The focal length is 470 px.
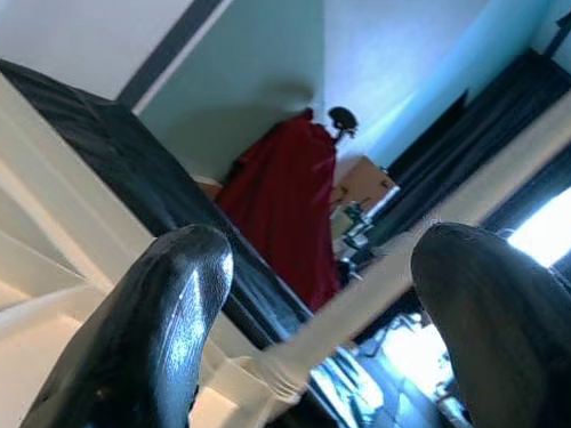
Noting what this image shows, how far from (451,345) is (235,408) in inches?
13.36

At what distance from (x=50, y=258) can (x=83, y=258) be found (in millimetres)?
44

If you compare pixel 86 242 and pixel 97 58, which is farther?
pixel 97 58

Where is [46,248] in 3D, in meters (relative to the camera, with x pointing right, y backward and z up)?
(-0.181, -0.349, -0.026)

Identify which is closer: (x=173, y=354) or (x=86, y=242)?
(x=173, y=354)

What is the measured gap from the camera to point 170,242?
0.268 feet

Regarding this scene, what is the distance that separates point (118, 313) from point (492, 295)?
5.7cm

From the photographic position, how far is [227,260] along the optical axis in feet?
0.323

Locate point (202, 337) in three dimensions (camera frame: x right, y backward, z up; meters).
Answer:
(-0.015, -0.082, -0.022)

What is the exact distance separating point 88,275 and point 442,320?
33.3cm

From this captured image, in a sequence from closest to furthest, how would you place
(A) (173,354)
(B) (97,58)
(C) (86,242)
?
(A) (173,354)
(C) (86,242)
(B) (97,58)

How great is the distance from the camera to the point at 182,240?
0.083 m

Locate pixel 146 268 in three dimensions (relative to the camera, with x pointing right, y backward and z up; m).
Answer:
(-0.022, -0.073, -0.009)

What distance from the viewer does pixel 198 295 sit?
7.7cm

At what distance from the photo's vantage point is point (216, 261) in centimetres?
8.9

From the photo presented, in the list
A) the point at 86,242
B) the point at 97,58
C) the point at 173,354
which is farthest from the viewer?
the point at 97,58

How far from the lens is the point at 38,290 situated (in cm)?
29.7

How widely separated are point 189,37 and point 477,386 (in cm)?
95.4

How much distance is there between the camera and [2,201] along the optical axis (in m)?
0.348

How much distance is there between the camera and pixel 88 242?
1.300 feet

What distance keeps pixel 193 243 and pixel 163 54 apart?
918mm

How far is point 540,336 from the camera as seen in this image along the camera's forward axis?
64 mm
